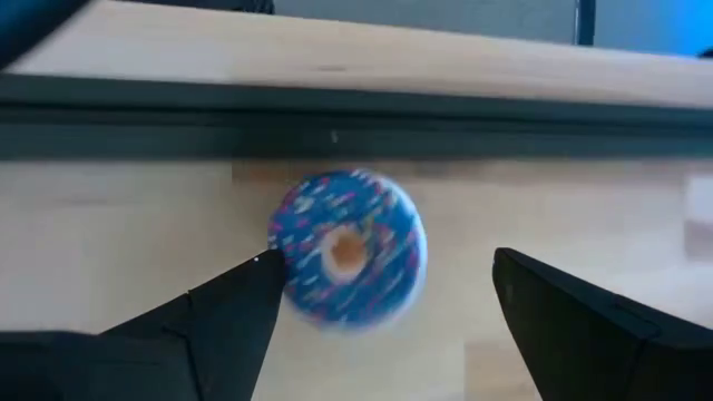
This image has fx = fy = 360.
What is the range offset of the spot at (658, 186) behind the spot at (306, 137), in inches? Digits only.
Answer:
2.0
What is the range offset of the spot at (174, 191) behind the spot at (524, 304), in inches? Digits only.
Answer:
0.8
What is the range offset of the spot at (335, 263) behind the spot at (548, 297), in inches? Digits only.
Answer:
1.0
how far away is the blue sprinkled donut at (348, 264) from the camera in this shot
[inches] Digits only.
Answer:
4.2
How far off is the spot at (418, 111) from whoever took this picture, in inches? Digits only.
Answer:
4.2
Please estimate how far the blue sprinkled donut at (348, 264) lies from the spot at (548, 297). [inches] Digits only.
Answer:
2.1
